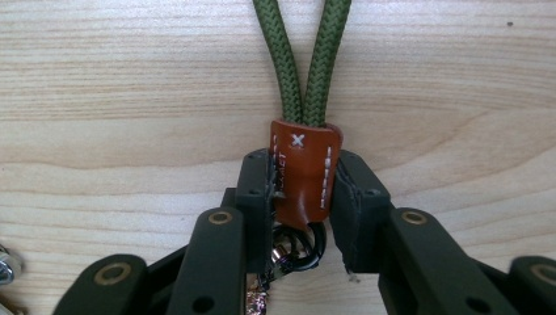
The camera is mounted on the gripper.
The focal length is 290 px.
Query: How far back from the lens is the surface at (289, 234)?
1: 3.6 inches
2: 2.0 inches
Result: 1
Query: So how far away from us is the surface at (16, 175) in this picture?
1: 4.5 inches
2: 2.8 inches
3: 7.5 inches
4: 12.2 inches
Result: 1
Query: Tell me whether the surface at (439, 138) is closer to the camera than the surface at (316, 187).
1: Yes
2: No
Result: 2
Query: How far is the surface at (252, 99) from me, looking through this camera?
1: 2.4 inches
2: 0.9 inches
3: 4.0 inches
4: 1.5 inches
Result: 3
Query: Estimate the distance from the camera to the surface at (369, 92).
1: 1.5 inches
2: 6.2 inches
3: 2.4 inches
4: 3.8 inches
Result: 4
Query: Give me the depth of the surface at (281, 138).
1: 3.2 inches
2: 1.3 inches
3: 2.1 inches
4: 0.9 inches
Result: 1
